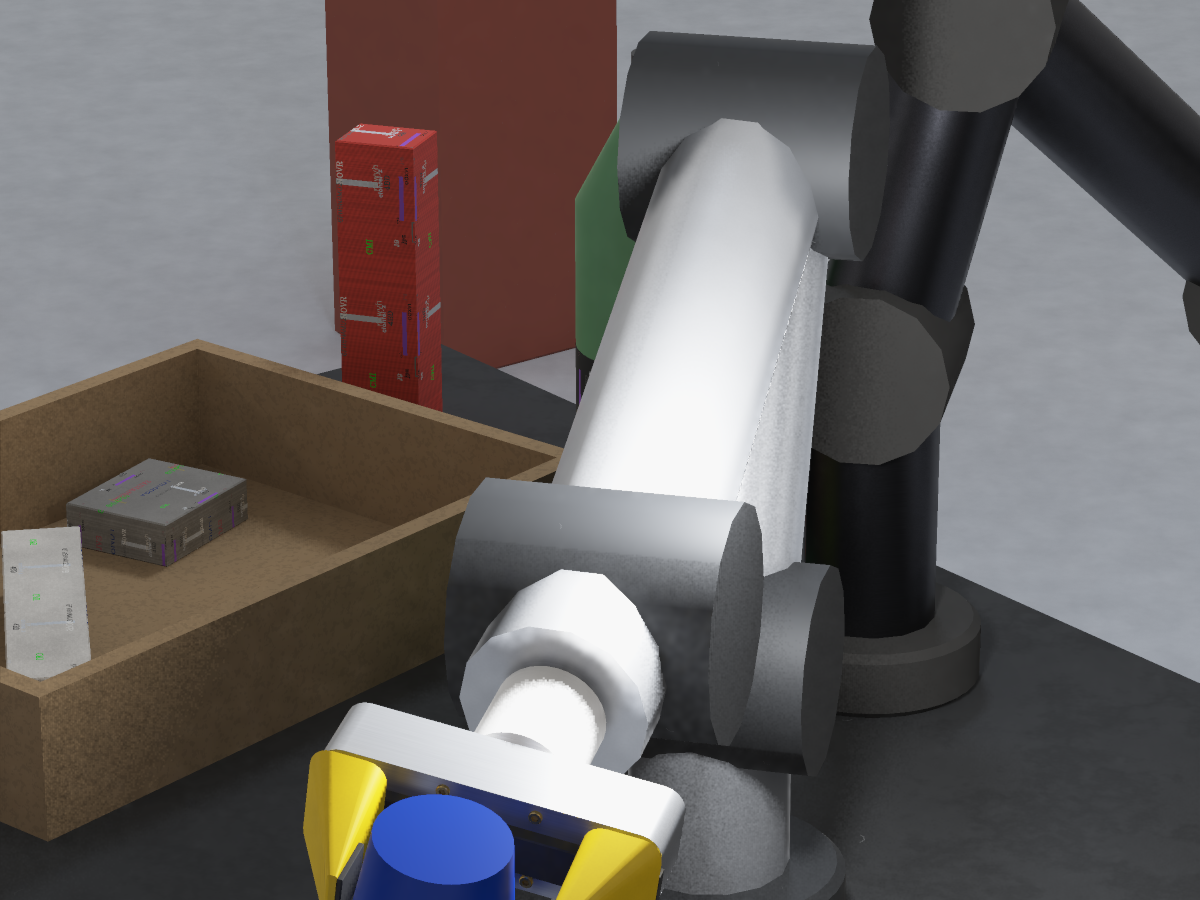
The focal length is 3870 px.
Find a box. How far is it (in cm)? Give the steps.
Pixel: (390, 262)
Endpoints: (339, 269), (439, 267)
Size in the image = √((439 − 339)² + (269 − 267)²) = 100 px
Real size ≈ 5.9 cm
Distance from the camera = focal length × real size / size in the image = 3870 × 5.9 / 100 = 228.3 cm
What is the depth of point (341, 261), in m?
2.261
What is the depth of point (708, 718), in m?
1.434
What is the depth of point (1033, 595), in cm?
400.9
